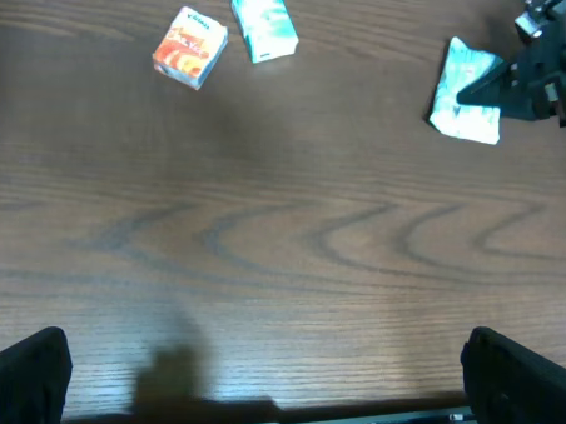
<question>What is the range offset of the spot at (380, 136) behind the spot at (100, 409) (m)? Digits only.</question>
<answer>0.120</answer>
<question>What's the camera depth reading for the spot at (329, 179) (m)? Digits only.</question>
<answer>0.448</answer>
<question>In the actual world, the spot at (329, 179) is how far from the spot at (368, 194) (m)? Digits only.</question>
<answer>0.047</answer>
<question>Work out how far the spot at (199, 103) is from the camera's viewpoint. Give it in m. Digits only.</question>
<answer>0.430</answer>
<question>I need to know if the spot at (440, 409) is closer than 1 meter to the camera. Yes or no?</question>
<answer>Yes.</answer>
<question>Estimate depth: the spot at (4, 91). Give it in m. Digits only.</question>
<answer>0.385</answer>
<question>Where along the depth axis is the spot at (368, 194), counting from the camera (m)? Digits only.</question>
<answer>0.454</answer>
